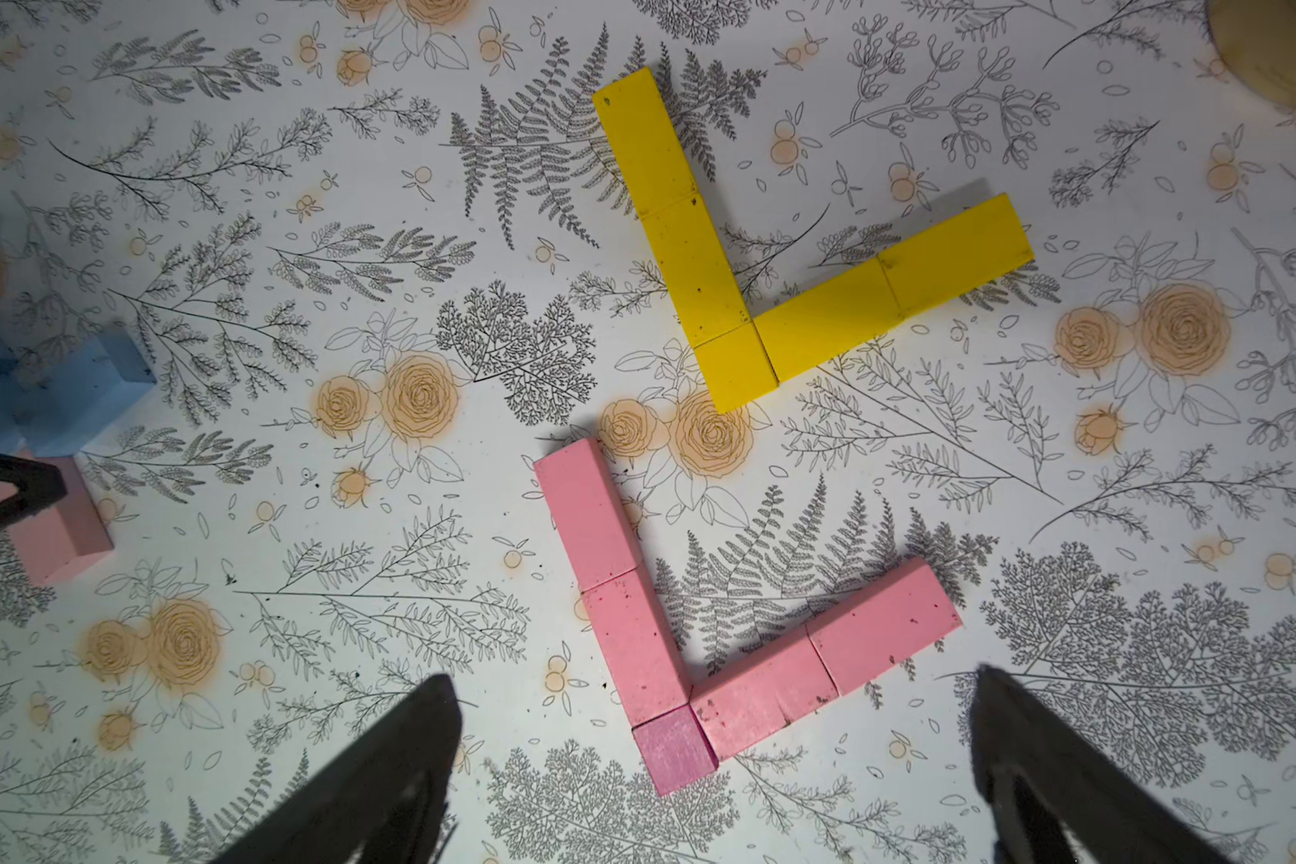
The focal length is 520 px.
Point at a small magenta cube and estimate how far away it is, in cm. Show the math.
Location: (674, 746)
Endpoints: (645, 763), (704, 736)
Size in pixels = √((704 − 645)² + (763 − 736)²) = 65 px
Actual size ≈ 3.0 cm
Depth = focal length × actual size ÷ size in pixels = 520 × 3.0 ÷ 65 = 24.0 cm
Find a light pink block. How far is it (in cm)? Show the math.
Location: (582, 495)
Endpoints: (556, 526), (619, 501)
Size in pixels = √((619 − 556)² + (526 − 501)²) = 68 px
Actual size ≈ 3.2 cm
Depth = focal length × actual size ÷ size in pixels = 520 × 3.2 ÷ 68 = 24.5 cm
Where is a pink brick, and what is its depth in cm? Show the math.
Location: (772, 685)
Endpoints: (702, 725), (820, 661)
Size in pixels = √((820 − 702)² + (725 − 661)²) = 134 px
Actual size ≈ 6.0 cm
Depth = focal length × actual size ÷ size in pixels = 520 × 6.0 ÷ 134 = 23.3 cm
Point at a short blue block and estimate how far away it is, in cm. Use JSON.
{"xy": [99, 380], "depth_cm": 26.1}
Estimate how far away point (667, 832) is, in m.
0.249
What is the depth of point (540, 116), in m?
0.261
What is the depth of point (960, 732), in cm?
23.9
